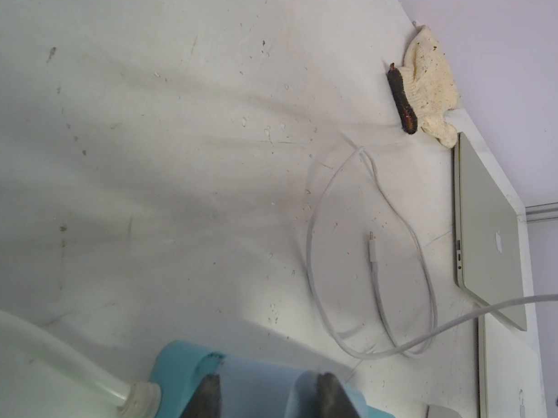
Prompt: Compare the surface at <116, 254> with the surface at <238, 93>: which one is closer to the camera?
Response: surface at <116, 254>

Prompt: Compare the surface at <469, 29> with the surface at <251, 99>: which one is closer to the camera?
Response: surface at <251, 99>

Prompt: Compare the surface at <48, 294> with the surface at <534, 11>: which one is closer to the camera?
Response: surface at <48, 294>

Prompt: Give me the depth of the surface at <446, 86>. Use cm.
Response: 42

Prompt: What's the distance between the surface at <446, 86> and the surface at <534, 11>? Use cm.
Response: 13

Prompt: How far is the surface at <469, 29> from the surface at <48, 294>? Use cm.
Response: 54

